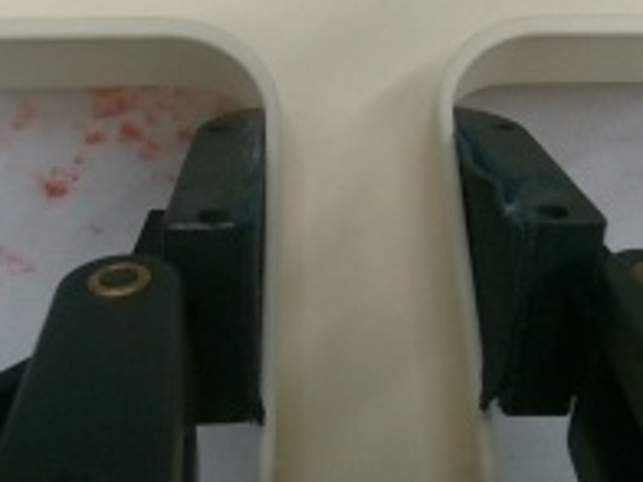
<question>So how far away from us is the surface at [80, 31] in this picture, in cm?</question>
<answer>The surface at [80, 31] sits about 9.3 centimetres away.</answer>
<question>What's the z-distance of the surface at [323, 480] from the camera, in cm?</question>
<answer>The depth is 9.5 centimetres.</answer>
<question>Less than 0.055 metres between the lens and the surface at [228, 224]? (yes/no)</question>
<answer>No.</answer>
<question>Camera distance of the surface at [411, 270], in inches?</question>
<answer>Close to 4.0 inches.</answer>
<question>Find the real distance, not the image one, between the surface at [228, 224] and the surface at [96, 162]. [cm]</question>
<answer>Somewhere around 6.6 centimetres.</answer>
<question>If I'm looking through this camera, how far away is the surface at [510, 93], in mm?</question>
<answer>The camera is 122 millimetres from the surface at [510, 93].</answer>
